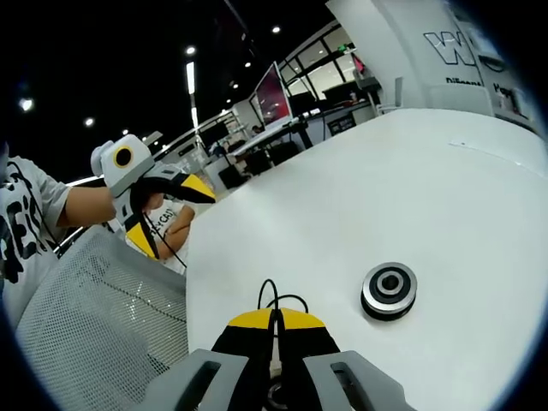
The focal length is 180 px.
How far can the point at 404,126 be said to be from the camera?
42.4 cm

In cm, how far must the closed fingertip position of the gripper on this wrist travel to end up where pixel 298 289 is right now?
3.9

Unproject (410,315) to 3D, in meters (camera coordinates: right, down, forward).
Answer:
(0.096, 0.069, 0.089)

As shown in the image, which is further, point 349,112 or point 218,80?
point 218,80

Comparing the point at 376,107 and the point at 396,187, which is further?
the point at 376,107

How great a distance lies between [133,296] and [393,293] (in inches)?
10.65

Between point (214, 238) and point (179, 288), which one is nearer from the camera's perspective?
point (179, 288)

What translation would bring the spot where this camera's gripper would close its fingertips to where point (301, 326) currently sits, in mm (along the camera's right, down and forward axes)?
(9, -8, -47)

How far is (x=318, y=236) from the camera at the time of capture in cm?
20.9

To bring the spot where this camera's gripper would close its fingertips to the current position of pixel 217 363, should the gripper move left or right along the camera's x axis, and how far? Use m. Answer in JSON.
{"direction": "left", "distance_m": 0.024}

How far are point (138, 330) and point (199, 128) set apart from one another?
4971mm

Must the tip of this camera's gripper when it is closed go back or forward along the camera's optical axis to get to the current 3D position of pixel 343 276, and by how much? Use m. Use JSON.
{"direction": "forward", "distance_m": 0.023}

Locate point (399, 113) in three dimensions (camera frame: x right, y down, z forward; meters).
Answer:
(0.600, -0.512, 0.617)

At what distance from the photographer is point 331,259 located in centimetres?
17.2

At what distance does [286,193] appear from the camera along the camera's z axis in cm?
36.0

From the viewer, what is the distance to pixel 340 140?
534 mm

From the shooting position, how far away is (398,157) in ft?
0.921

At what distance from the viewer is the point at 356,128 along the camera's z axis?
58.6 centimetres

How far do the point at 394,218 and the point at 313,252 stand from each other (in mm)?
100

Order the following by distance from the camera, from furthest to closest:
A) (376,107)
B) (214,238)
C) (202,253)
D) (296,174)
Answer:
(376,107) → (296,174) → (214,238) → (202,253)

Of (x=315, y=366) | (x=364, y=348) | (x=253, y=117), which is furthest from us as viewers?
(x=253, y=117)

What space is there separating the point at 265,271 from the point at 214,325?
8.5 cm

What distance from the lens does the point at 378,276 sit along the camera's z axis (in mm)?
112

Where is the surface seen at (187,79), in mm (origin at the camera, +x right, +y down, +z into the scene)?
(-1339, -2128, 1908)

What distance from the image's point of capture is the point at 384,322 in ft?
0.316

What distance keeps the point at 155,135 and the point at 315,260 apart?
4.313 meters

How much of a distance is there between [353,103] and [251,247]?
220.0cm
